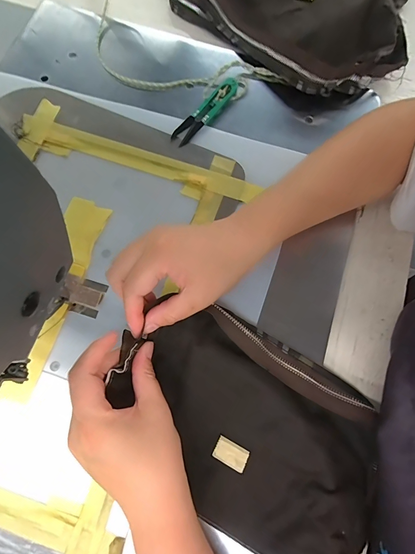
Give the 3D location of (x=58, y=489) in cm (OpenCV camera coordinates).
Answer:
(-12.5, 17.8, 25.1)

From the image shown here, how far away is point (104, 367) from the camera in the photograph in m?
0.233

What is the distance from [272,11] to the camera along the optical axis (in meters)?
0.403

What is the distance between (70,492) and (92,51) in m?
0.483

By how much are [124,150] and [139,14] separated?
24.9 cm

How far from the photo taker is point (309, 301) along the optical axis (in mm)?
473

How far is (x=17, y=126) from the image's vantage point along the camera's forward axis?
1.139 feet

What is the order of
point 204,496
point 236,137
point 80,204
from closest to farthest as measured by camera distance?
point 204,496, point 80,204, point 236,137

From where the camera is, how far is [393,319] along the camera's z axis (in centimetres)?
31.0

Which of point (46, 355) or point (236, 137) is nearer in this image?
point (46, 355)

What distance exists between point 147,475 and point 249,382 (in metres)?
0.106

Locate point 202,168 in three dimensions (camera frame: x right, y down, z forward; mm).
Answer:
(-6, -119, 340)

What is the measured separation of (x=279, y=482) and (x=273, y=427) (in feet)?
0.143

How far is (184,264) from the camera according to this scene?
0.731 feet

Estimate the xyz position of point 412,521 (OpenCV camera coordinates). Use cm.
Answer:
(13.2, 15.8, 19.6)

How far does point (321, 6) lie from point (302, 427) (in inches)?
18.39

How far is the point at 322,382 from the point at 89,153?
0.339 meters

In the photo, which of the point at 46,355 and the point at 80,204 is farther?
the point at 80,204

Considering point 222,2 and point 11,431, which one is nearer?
point 11,431

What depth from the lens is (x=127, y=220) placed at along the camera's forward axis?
321 millimetres

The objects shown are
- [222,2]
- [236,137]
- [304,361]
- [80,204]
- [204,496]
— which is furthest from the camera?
[222,2]

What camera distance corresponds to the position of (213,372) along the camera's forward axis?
0.262m

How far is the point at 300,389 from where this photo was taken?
10.73 inches
